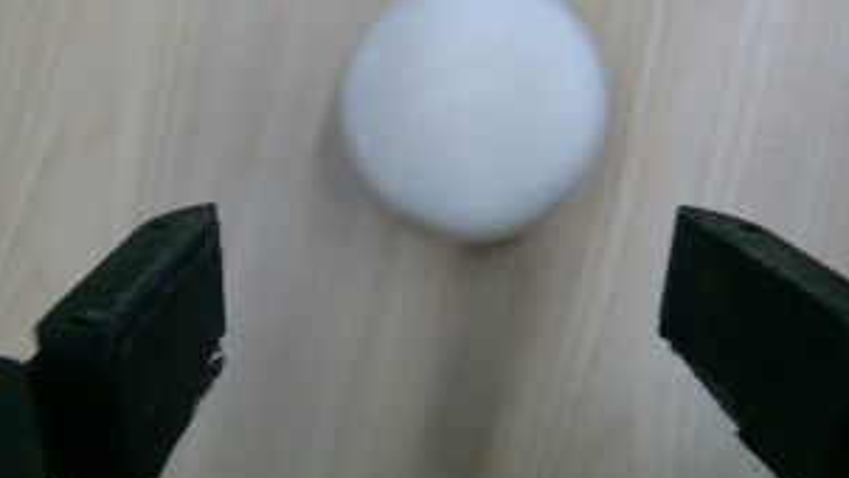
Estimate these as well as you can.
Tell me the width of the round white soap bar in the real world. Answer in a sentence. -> The real-world width of the round white soap bar is close to 63 mm.
